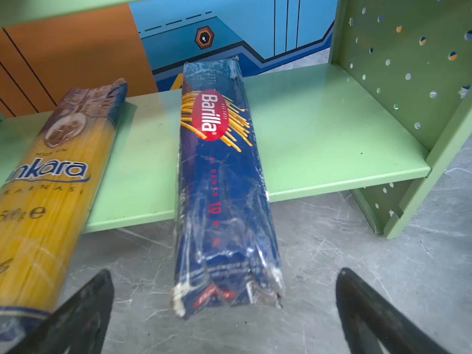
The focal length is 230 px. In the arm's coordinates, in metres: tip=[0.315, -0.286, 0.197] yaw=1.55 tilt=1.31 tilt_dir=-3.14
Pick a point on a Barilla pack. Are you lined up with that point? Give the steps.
Barilla pack: at (220, 181)
Spot straight below the gripper: below the picture
Error right in the picture ≈ -0.002 m
Error up in the picture ≈ 0.062 m
Picture right, in the arm's axes = (cos(yaw), sin(yaw)) = (cos(1.55), sin(1.55)) = (0.021, 1.000)
Picture up, in the arm's axes = (-sin(yaw), cos(yaw)) = (-1.000, 0.021)
Move = error right × picture right + error up × picture up = -0.002 × (0.021, 1.000) + 0.062 × (-1.000, 0.021) = (-0.062, -0.001) m
Goal = tip + move = (0.315, -0.286) + (-0.062, -0.001) = (0.253, -0.287) m
Distance to move = √((-0.062)² + (-0.001)²) = 0.062 m
Lined up (within 0.02 m)? 0.062 ≥ 0.02, so no
